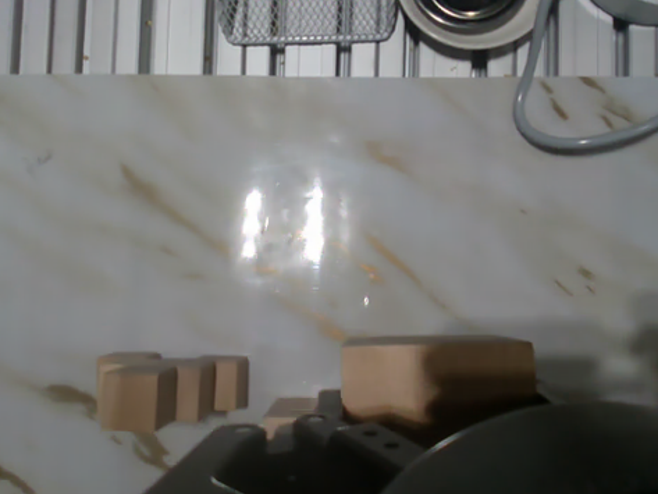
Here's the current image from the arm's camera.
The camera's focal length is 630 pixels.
3D distance between the spot at [49, 81] and the spot at [2, 70] ... 3.6 cm.
the spot at [284, 292] depth value ... 41.6 cm.
camera-to-spot at [466, 73] distance ... 41.9 cm.
